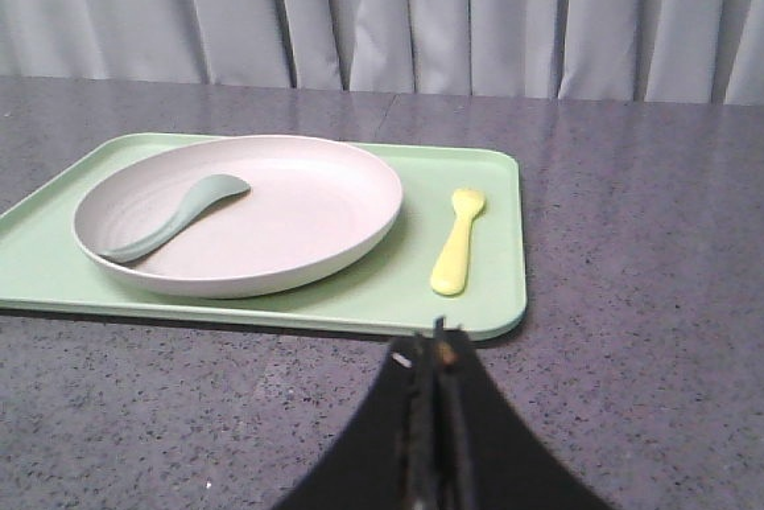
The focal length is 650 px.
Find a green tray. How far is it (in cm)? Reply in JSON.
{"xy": [383, 295], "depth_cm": 40.5}
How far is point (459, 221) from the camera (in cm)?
48.4
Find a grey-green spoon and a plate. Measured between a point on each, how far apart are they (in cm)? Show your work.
Grey-green spoon: pixel (209, 189), depth ≈ 49.6 cm
Plate: pixel (323, 201), depth ≈ 51.8 cm
Gap across the image ≈ 8.4 cm
Depth gap = 51.8 - 49.6 = 2.2 cm
Total distance = √(gap across the image² + depth gap²) = √(8.4² + 2.2²) = 8.7 cm
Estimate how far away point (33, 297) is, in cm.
40.1
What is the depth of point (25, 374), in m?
0.343
